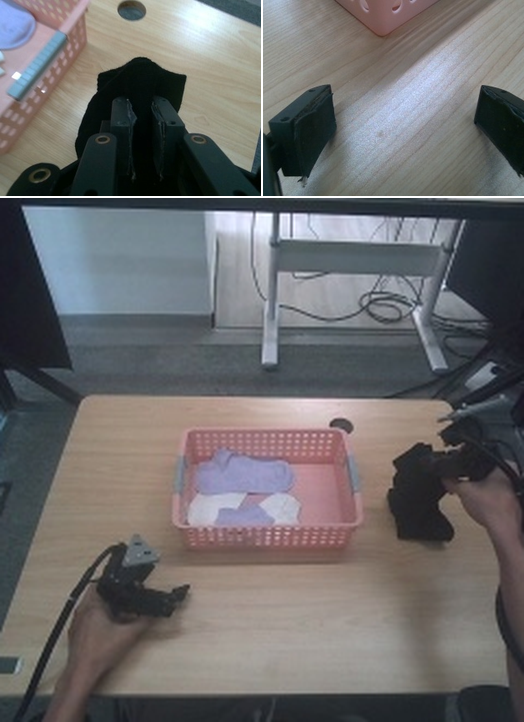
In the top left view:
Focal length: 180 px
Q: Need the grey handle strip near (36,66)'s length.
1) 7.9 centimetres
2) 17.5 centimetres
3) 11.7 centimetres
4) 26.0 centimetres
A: 1)
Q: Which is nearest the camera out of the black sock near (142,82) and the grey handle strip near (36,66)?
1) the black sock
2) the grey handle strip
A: 1)
